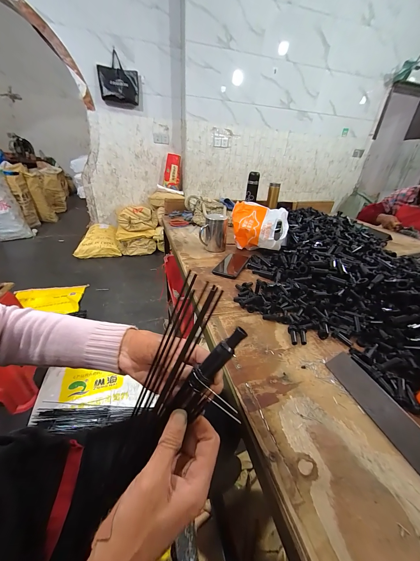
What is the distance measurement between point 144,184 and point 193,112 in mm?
857

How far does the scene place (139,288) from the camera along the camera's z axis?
1.969 m

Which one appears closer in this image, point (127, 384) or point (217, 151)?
point (127, 384)

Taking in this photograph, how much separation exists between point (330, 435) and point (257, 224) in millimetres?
587

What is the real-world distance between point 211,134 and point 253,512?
2735 millimetres

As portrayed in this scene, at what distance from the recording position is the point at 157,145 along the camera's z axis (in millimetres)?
2282

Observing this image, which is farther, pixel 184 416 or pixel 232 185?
pixel 232 185

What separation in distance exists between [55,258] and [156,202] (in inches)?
45.66

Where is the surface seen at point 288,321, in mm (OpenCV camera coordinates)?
(163, 86, 453)

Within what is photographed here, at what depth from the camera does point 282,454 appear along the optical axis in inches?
10.08

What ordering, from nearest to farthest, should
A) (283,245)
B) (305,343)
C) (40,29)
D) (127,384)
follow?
(305,343)
(283,245)
(127,384)
(40,29)

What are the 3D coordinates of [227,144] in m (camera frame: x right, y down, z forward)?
(0.184, -1.441, 2.310)

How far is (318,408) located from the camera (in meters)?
0.307

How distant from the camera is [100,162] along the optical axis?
7.333 ft

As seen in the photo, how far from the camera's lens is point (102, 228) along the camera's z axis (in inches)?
94.66

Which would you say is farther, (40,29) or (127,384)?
(40,29)

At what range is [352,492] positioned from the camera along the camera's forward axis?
0.755 ft

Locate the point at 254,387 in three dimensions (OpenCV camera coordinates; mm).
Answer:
(67, 162, 329)

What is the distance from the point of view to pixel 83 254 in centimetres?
214.5

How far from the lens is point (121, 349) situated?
0.286 meters

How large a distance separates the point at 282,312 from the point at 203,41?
2.484 metres

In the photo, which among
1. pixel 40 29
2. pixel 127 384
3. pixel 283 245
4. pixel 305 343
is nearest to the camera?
pixel 305 343

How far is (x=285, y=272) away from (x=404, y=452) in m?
0.420
